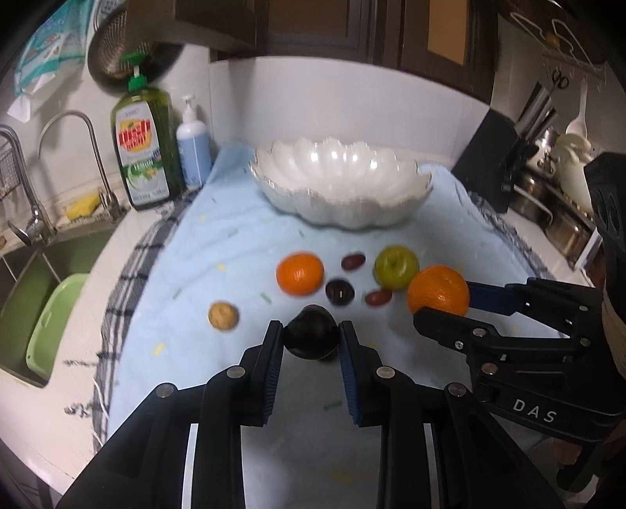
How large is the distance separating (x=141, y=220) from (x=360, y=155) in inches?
17.04

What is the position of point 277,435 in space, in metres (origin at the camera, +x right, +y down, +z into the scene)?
(-0.023, 0.118, 0.136)

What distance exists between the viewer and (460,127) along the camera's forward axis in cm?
46.1

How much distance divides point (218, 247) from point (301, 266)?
0.399ft

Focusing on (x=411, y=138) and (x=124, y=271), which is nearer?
(x=124, y=271)

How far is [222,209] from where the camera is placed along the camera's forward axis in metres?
0.350

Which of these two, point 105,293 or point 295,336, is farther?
point 105,293

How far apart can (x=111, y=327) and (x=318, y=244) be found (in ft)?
0.857

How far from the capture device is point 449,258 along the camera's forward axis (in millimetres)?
287

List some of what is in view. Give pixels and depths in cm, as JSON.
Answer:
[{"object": "dark plum", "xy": [311, 333], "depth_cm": 11.2}, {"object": "desk", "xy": [129, 231], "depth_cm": 31.4}, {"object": "pale blue towel", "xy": [235, 243], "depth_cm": 28.6}, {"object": "checked cloth", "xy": [129, 274], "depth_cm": 23.9}]

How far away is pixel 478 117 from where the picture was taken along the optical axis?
17.28 inches

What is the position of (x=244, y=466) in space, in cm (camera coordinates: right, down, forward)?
(-4.4, 13.4, 11.5)

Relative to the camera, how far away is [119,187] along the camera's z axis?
39.7 centimetres

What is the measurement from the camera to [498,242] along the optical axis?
0.320 m

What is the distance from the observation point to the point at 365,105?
412 millimetres

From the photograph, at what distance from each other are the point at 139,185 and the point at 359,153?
16.54 inches

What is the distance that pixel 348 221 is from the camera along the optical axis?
28.2cm

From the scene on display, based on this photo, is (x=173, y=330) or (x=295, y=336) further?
(x=173, y=330)
